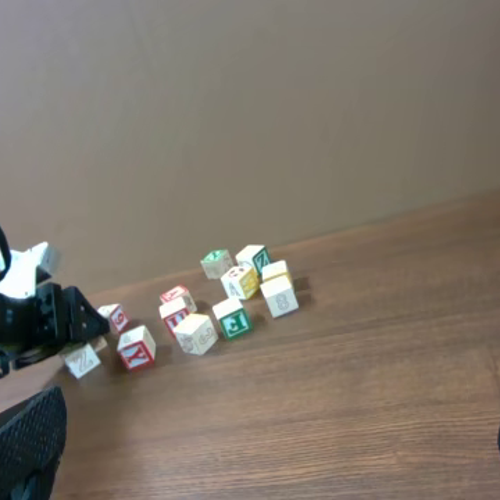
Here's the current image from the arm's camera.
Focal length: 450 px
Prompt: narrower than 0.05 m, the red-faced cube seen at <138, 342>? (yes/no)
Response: yes

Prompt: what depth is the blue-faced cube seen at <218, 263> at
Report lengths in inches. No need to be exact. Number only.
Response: 24

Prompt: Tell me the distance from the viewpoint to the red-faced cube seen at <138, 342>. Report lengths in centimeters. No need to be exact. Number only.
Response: 48

